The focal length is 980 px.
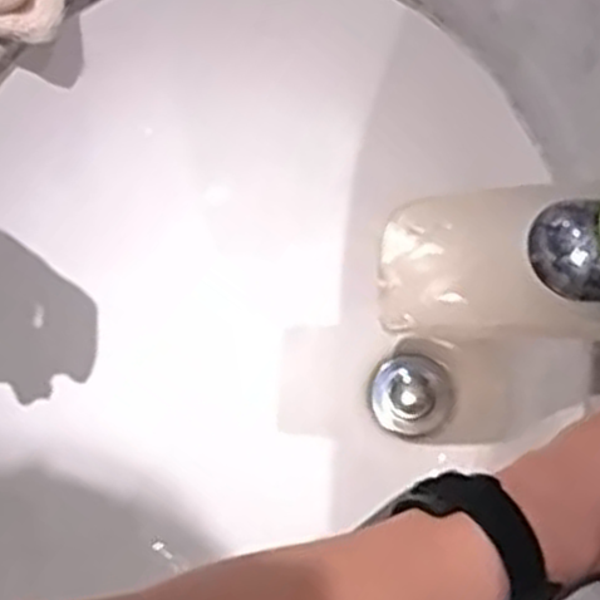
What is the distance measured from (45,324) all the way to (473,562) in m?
0.345

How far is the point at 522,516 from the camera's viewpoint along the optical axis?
14.99 inches

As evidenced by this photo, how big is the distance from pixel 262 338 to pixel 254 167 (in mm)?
117

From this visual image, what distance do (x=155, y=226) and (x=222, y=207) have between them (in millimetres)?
48

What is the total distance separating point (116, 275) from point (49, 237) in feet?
0.161

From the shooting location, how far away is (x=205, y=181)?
0.663 meters

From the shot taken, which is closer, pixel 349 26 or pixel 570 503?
pixel 570 503

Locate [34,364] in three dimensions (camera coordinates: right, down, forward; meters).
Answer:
(-0.163, 0.039, 0.603)

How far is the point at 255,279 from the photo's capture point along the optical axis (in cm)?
66.2

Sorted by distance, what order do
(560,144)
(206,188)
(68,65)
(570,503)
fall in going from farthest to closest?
(206,188) > (68,65) > (560,144) > (570,503)

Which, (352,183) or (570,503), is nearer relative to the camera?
(570,503)

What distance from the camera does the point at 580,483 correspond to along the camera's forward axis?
403mm

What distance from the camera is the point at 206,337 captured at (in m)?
0.648

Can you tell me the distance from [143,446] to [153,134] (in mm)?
207

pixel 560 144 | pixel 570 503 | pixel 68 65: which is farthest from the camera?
pixel 68 65

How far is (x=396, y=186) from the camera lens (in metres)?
0.666

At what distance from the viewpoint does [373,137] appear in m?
0.665

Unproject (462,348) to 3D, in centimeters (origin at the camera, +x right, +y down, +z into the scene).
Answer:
(10.8, 3.2, 65.5)

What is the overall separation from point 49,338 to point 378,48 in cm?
28.8

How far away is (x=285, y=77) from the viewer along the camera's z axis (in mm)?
662

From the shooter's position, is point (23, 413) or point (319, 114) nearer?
point (23, 413)

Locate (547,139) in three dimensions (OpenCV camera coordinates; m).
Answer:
(0.140, -0.090, 0.548)

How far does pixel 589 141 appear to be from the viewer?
53.8 cm
